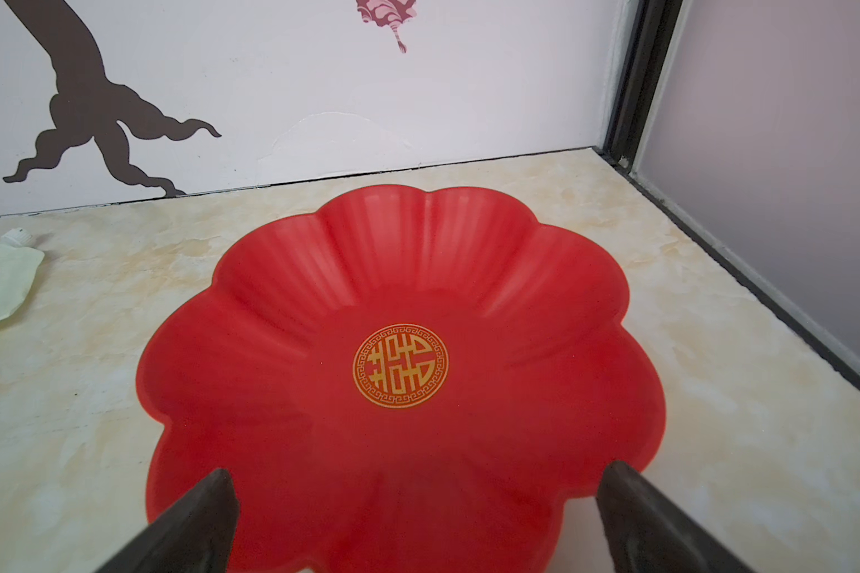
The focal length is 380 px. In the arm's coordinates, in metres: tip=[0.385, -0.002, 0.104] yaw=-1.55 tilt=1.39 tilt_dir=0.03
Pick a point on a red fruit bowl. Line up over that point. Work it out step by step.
Red fruit bowl: at (404, 367)
Where the gripper would land: (427, 570)
Gap right in the picture ≈ -0.013 m
Gap up in the picture ≈ 0.107 m
Picture right, in the arm's axes = (cos(yaw), sin(yaw)) = (cos(-1.55), sin(-1.55)) = (0.021, -1.000)
Picture up, in the arm's axes = (-sin(yaw), cos(yaw)) = (1.000, 0.021)
Move = gap right × picture right + gap up × picture up = -0.013 × (0.021, -1.000) + 0.107 × (1.000, 0.021) = (0.107, 0.015) m
New position = tip + move = (0.385, -0.002) + (0.107, 0.015) = (0.492, 0.013) m
Length of the move = √(0.107² + 0.015²) = 0.108 m
Lined up to begin with (within 0.02 m)? 0.108 ≥ 0.02, so no
